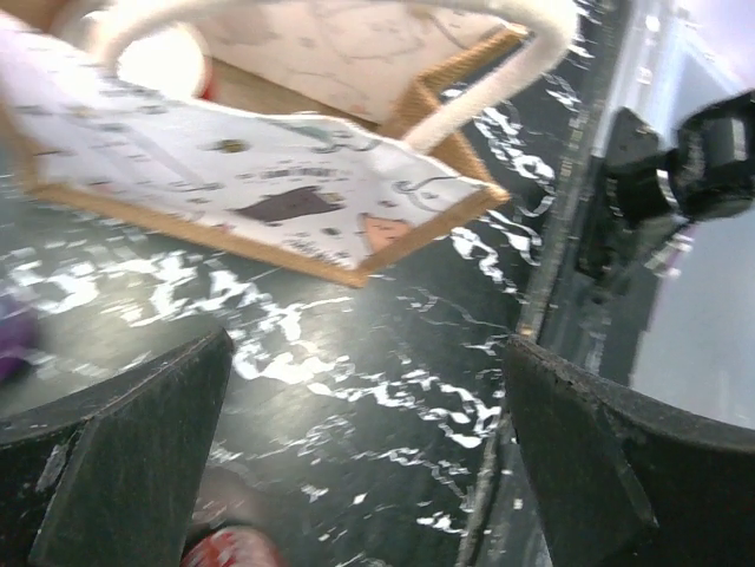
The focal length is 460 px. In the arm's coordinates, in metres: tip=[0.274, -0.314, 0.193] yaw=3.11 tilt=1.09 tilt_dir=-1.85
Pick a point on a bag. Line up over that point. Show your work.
Bag: pixel (310, 194)
Going straight down, the gripper lands at: (253, 354)
Error right in the picture ≈ 0.008 m
Error up in the picture ≈ 0.081 m
Picture right, in the arm's axes = (cos(yaw), sin(yaw)) = (cos(3.11), sin(3.11)) = (-1.000, 0.032)
Picture up, in the arm's axes = (-sin(yaw), cos(yaw)) = (-0.032, -1.000)
Move = error right × picture right + error up × picture up = 0.008 × (-1.000, 0.032) + 0.081 × (-0.032, -1.000) = (-0.011, -0.081) m
New position = tip + move = (0.274, -0.314) + (-0.011, -0.081) = (0.263, -0.395) m
Distance to move = √((-0.011)² + (-0.081)²) = 0.082 m
Lined up to begin with (within 0.02 m)? 0.082 ≥ 0.02, so no
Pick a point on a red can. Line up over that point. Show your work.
Red can: pixel (237, 546)
Going straight down, the gripper lands at: (253, 354)
Error right in the picture ≈ -0.011 m
Error up in the picture ≈ -0.105 m
Picture right, in the arm's axes = (cos(yaw), sin(yaw)) = (cos(3.11), sin(3.11)) = (-1.000, 0.032)
Picture up, in the arm's axes = (-sin(yaw), cos(yaw)) = (-0.032, -1.000)
Move = error right × picture right + error up × picture up = -0.011 × (-1.000, 0.032) + (-0.105) × (-0.032, -1.000) = (0.014, 0.105) m
New position = tip + move = (0.274, -0.314) + (0.014, 0.105) = (0.288, -0.209) m
Distance to move = √(0.014² + 0.105²) = 0.106 m
Lined up to begin with (within 0.02 m)? 0.106 ≥ 0.02, so no
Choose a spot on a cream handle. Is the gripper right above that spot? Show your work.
Cream handle: pixel (130, 20)
Going straight down, the gripper lands at: (253, 354)
Error right in the picture ≈ -0.075 m
Error up in the picture ≈ 0.089 m
Picture right, in the arm's axes = (cos(yaw), sin(yaw)) = (cos(3.11), sin(3.11)) = (-1.000, 0.032)
Picture up, in the arm's axes = (-sin(yaw), cos(yaw)) = (-0.032, -1.000)
Move = error right × picture right + error up × picture up = -0.075 × (-1.000, 0.032) + 0.089 × (-0.032, -1.000) = (0.072, -0.091) m
New position = tip + move = (0.274, -0.314) + (0.072, -0.091) = (0.346, -0.405) m
Distance to move = √(0.072² + (-0.091)²) = 0.116 m
Lined up (within 0.02 m)? 0.116 ≥ 0.02, so no
